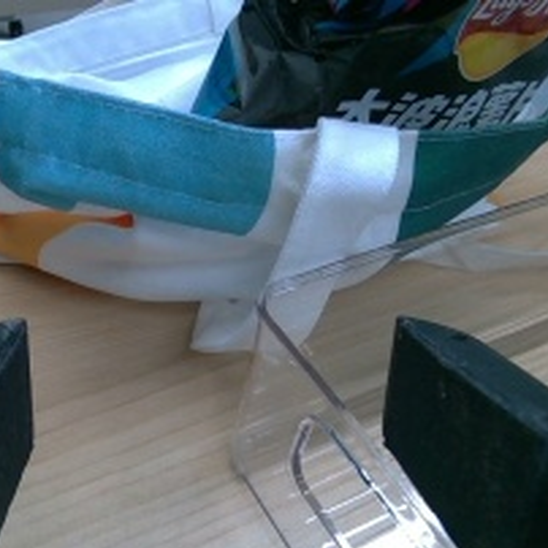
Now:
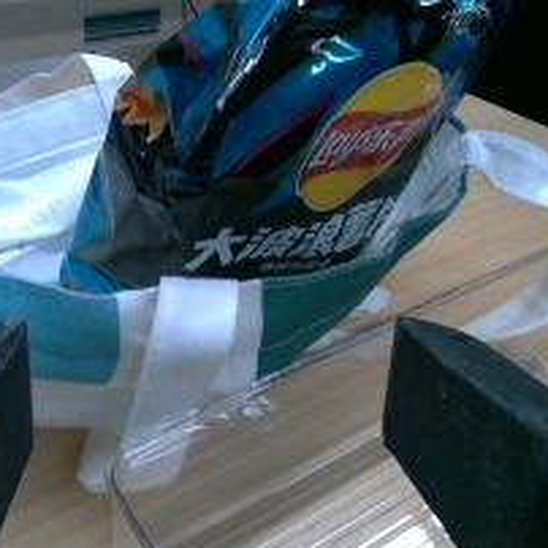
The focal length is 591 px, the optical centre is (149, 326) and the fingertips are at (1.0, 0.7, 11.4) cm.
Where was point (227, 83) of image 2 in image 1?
out of view
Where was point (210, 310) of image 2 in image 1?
[372, 150]
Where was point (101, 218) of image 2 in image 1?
[229, 93]
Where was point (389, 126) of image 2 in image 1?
out of view
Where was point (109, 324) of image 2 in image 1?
[265, 162]
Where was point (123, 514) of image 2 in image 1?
[279, 340]
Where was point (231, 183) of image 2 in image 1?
[393, 29]
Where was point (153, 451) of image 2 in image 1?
[302, 292]
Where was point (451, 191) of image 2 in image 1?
out of view
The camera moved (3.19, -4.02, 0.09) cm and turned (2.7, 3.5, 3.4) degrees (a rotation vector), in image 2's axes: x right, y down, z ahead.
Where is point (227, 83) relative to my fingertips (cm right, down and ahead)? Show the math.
In image 1: out of view, so can't triangulate
Depth by eye: about 16.6 cm
Right of the camera = (x - centre x) * depth / focal length = (227 - 149) * 16.6 / 591 = 2.2 cm
Down from the camera = (y - centre y) * depth / focal length = (83 - 326) * 16.6 / 591 = -6.8 cm
From the fingertips = (right, down, depth) - fingertips = (2.2, -6.8, 16.6) - (1.0, 0.7, 11.4) = (1.2, -7.5, 5.2) cm
Between the fingers? no
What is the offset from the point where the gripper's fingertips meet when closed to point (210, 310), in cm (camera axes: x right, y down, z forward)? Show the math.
In image 1: (372, 150)
Lens distortion: small
Corrected for the turn = (372, 150) rotated by (-2.7, -3.5, -3.4) degrees = (319, 172)
Shift in y = 172 - 310 = -138 px
Pixels from centre = 172 - 326 = -154 px
Depth = (focal length * move down - pixels from centre * move ahead) / shift = (591 * (-4.02) - (-154) * 0.09) / (-138) = (-2375.82 - (-13.86)) / (-138) = -2361.96 / (-138) = 17.1 cm
Right of the camera = (x - centre x) * depth / focal length = (210 - 149) * 17.1 / 591 = 1.8 cm
Down from the camera = (y - centre y) * depth / focal length = (310 - 326) * 17.1 / 591 = -0.5 cm
From the fingertips = (right, down, depth) - fingertips = (1.8, -0.5, 17.1) - (1.0, 0.7, 11.4) = (0.8, -1.2, 5.7) cm
Between the fingers? no
